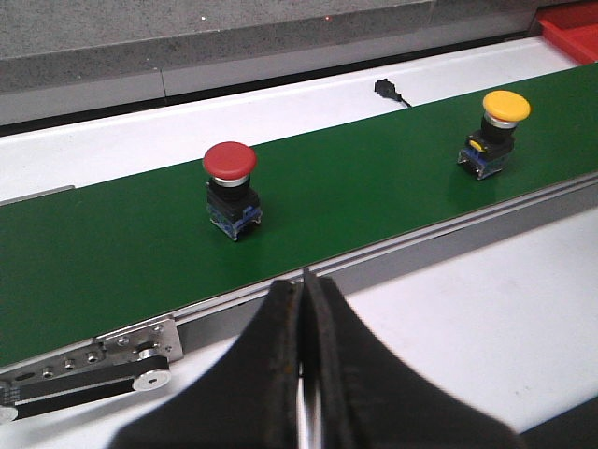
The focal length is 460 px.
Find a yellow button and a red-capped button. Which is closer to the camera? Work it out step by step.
Yellow button: at (507, 107), depth ≈ 37.9 cm
Red-capped button: at (229, 161), depth ≈ 32.0 cm
Depths: 32.0 < 37.9
Closer to the camera: red-capped button
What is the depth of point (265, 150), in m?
0.443
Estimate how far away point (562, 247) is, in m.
0.466
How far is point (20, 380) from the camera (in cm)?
30.3
